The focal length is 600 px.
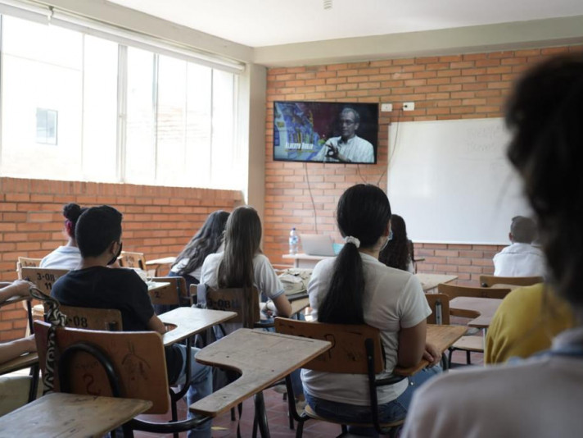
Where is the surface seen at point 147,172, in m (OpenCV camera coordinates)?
(-1.57, -0.51, 6.56)

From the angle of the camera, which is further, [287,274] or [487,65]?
[487,65]

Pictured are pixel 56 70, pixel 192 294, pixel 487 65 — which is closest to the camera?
pixel 192 294

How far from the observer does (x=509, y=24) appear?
623 cm

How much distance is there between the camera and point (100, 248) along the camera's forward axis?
2321 millimetres

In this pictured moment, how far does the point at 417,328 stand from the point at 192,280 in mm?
2039

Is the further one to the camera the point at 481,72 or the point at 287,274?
the point at 481,72

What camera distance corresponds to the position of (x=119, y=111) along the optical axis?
20.3 feet

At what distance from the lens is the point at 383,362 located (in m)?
2.11

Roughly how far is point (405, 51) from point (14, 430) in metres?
6.14

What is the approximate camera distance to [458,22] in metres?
6.27

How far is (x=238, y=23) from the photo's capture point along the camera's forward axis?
6.43 m

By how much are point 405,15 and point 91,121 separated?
3.34 m

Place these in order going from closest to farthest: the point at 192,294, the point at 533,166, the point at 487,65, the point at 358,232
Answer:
1. the point at 533,166
2. the point at 358,232
3. the point at 192,294
4. the point at 487,65

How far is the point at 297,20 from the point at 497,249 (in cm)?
327

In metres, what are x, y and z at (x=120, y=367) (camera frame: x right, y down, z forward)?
(-0.49, 0.43, 1.72)

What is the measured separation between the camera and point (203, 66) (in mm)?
7166

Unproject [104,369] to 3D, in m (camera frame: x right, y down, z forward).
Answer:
(-0.54, 0.43, 1.73)

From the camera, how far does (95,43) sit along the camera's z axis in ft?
19.5

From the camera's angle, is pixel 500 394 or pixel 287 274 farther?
pixel 287 274

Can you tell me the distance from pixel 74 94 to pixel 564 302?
5.84m

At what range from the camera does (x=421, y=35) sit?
6.58 meters

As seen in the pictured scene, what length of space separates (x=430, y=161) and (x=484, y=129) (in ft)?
2.20
